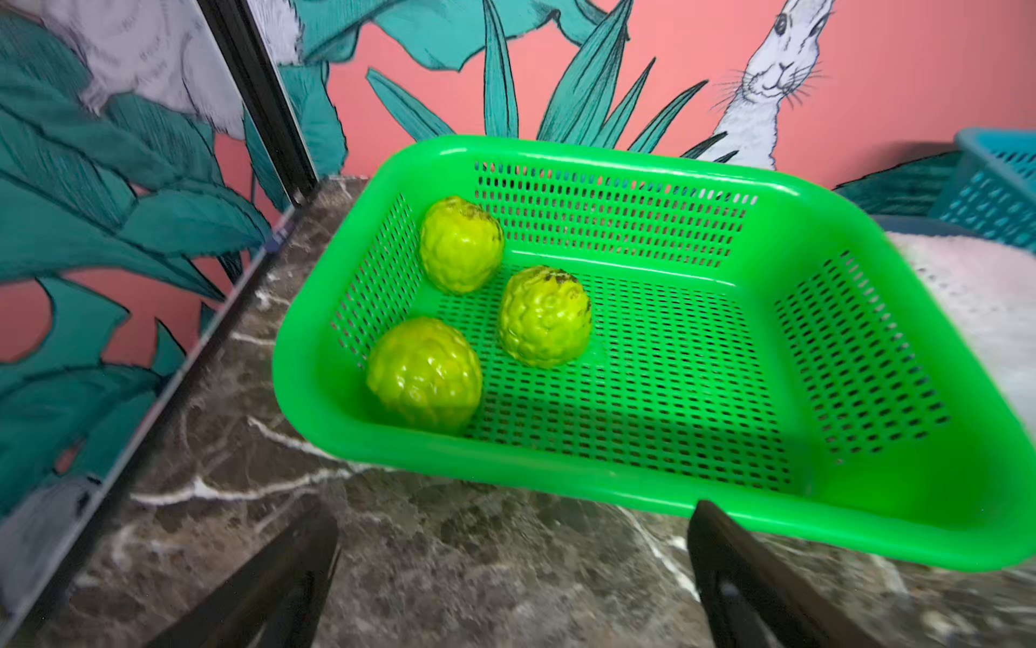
I'd like to know the width of the fruit near column 422, row 363. Use mm.
Answer:
Roughly 71 millimeters.
How far does the camera sit from the fruit near column 422, row 363? Use mm.
Answer:
It's about 209 millimeters away.
